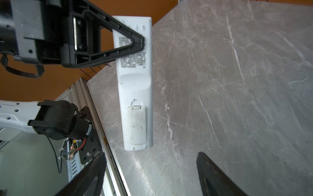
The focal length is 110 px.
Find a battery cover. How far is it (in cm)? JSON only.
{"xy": [137, 125], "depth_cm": 16.3}
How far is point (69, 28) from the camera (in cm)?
10.6
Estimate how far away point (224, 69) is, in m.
0.323
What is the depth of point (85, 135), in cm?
36.6
